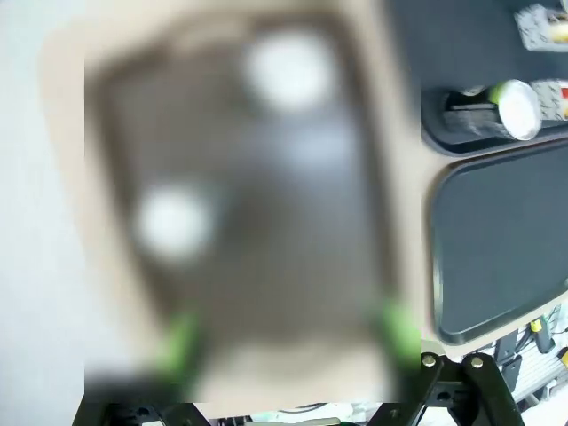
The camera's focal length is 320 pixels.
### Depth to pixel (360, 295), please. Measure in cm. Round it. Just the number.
37

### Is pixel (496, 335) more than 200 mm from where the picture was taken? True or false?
True.

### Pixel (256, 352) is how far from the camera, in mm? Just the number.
386

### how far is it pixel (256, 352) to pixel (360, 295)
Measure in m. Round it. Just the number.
0.15

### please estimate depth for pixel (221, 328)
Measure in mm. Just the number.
376

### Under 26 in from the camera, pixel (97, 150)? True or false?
True.

